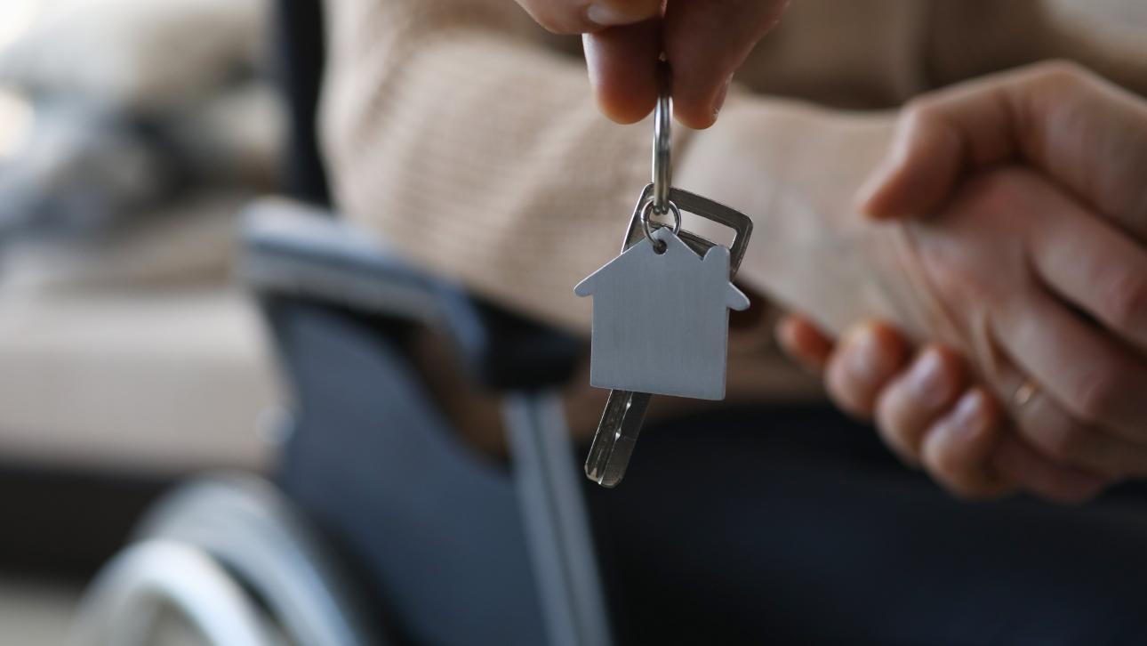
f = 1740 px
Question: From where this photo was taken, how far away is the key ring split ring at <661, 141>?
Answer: 30.8cm

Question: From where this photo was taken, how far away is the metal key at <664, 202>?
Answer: 31.5cm

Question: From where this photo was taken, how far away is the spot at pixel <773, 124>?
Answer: 46.5cm

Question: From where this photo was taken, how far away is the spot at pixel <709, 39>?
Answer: 29.6cm

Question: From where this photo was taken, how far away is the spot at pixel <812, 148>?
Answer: 46.6cm

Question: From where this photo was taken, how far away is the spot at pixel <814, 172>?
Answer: 47.1cm

